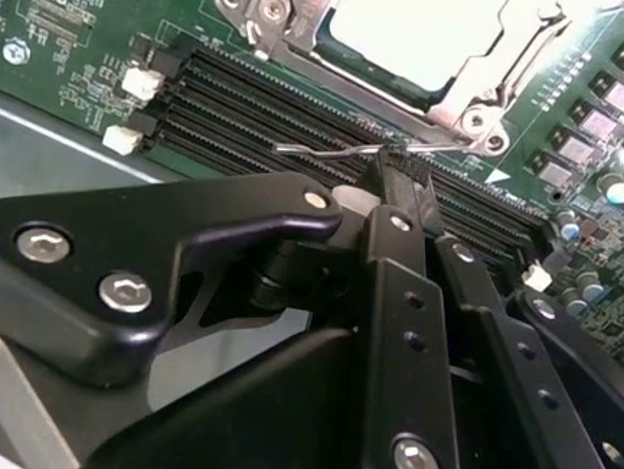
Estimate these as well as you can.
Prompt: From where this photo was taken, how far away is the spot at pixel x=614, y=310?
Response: 22.3 centimeters.

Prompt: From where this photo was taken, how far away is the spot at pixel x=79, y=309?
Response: 7.0 centimeters.

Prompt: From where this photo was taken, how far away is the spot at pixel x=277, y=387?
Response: 7.6 centimeters.

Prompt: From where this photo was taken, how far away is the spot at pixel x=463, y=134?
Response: 18.0 centimeters.

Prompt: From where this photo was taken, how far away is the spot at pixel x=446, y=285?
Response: 11.5 centimeters.

